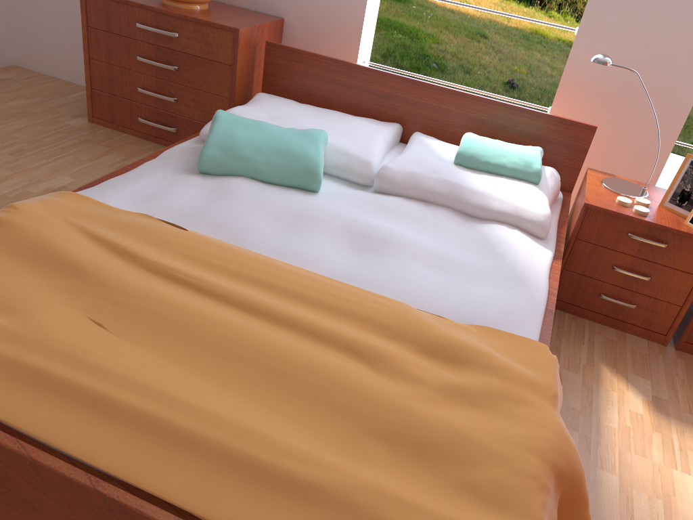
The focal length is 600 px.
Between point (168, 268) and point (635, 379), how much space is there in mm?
1478

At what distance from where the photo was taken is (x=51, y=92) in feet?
10.7

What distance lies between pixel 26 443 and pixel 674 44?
8.15 feet

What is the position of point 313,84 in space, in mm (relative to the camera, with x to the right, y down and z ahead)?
(-144, -768, 2635)

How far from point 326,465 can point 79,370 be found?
498mm

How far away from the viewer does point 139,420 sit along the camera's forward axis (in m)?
1.05

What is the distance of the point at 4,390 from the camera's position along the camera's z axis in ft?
3.55

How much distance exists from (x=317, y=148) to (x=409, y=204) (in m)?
0.36

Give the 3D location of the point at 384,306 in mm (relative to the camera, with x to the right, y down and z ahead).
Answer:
(90, 111, 1431)

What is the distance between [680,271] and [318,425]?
4.82 feet

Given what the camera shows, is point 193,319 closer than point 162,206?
Yes

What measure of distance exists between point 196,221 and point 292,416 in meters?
0.78

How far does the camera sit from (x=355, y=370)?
1237mm

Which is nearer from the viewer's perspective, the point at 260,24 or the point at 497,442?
the point at 497,442

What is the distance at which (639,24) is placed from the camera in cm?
231

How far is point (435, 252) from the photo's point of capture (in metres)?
1.78

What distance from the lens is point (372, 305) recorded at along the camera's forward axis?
1.43 m

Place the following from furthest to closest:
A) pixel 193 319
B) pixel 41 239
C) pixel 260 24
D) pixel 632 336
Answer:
pixel 260 24 > pixel 632 336 > pixel 41 239 > pixel 193 319

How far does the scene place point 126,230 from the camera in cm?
156

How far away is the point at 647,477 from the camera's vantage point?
1570 mm

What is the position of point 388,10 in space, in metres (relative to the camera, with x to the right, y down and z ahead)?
(0.31, -1.89, 4.54)

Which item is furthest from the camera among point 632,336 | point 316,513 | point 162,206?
point 632,336
